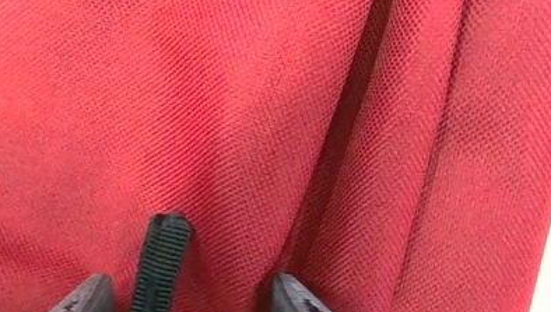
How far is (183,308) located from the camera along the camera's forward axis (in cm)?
13.7

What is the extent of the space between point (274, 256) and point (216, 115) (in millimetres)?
34

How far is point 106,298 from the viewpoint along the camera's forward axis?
0.118 metres

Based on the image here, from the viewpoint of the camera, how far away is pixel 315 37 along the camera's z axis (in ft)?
0.425

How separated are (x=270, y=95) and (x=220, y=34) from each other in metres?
0.018

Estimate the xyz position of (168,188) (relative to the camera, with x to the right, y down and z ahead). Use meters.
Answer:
(-0.025, 0.007, 0.138)

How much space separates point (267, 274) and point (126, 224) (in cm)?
3.5

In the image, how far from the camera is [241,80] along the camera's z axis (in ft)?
0.433

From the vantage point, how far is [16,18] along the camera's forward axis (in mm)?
140

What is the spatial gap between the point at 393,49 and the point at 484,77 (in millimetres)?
20

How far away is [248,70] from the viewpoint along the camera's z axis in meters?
0.131

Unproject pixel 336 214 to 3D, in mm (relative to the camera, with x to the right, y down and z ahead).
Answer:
(13, 13, 138)

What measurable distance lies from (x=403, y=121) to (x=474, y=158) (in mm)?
18

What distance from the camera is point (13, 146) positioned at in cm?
14.2

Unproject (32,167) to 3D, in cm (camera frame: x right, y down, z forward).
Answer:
(-5.9, 0.3, 14.2)

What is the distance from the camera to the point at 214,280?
13.7cm

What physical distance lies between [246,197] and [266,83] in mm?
25

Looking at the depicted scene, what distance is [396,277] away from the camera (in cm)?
13.9
